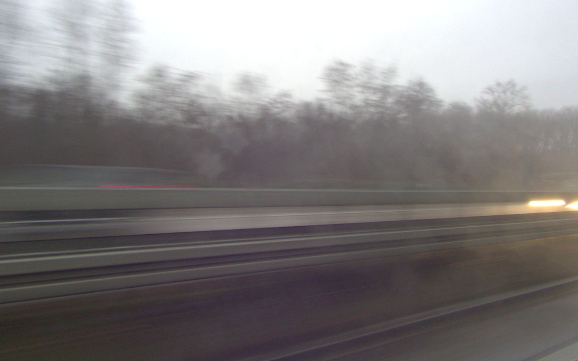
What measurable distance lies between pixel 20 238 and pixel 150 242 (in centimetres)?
114

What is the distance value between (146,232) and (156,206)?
1.03 ft

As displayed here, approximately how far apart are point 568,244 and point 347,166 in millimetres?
5781

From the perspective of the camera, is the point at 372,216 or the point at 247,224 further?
the point at 372,216

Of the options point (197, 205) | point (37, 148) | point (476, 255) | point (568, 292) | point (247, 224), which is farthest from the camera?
point (476, 255)

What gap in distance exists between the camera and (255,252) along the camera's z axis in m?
3.84

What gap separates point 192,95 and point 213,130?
5.86 m

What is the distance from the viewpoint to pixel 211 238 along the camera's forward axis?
158 inches

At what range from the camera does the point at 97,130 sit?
29.8 meters

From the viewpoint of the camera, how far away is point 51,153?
291 centimetres

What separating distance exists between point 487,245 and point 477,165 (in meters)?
1.93

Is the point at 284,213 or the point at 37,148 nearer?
the point at 37,148

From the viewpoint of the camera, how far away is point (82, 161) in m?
29.4

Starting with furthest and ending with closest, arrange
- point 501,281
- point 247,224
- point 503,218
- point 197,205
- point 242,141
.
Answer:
point 242,141 > point 503,218 > point 501,281 > point 247,224 > point 197,205

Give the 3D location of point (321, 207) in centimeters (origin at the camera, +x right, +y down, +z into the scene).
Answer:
(38, 32, 461)

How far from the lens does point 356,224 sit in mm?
5699

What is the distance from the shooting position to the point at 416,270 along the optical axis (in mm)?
5210

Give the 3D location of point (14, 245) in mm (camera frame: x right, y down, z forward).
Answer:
(-2524, 572, 3296)

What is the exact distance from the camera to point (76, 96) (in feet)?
95.9

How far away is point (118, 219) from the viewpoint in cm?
325

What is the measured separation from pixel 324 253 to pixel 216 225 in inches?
49.8

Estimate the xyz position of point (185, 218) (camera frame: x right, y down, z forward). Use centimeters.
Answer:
(-106, 37, 375)
